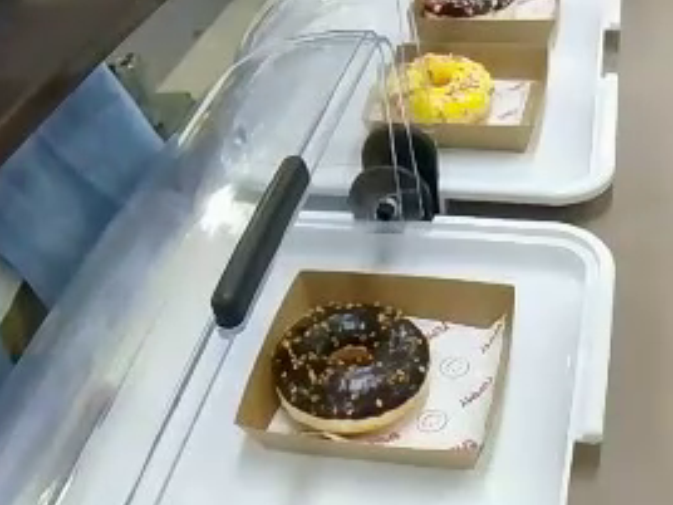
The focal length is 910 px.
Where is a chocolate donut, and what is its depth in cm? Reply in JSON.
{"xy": [352, 358], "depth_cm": 54.5}
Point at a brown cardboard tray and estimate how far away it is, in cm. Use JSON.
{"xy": [470, 302], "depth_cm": 58.3}
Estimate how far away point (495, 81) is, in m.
0.819
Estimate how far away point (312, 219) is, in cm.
66.3
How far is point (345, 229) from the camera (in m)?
0.657
